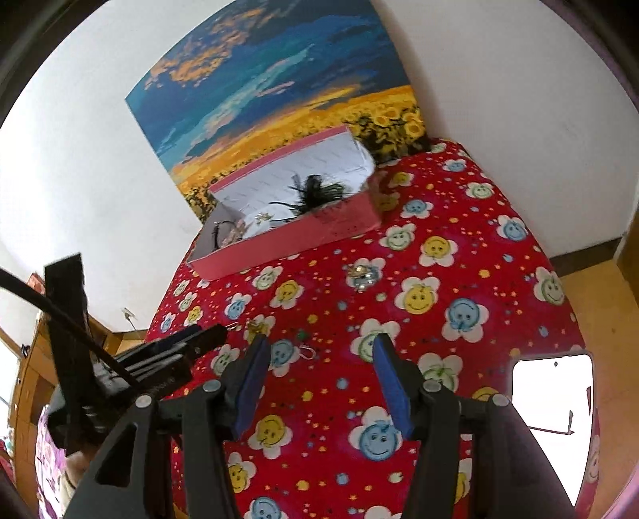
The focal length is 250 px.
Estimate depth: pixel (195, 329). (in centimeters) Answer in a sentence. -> Pixel (195, 329) is at a depth of 22.2 cm.
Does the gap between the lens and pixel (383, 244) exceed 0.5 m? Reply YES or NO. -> NO
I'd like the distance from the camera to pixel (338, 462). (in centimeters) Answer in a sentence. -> The distance between the lens and pixel (338, 462) is 13.2 cm.
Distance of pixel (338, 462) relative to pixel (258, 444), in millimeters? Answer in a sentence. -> The direct distance between pixel (258, 444) and pixel (338, 462) works out to 69 mm.
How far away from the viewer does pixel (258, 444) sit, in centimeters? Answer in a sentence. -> From where the picture was taken, pixel (258, 444) is about 16.1 cm away.
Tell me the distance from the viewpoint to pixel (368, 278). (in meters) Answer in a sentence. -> The range from the camera to pixel (368, 278) is 0.228 m.
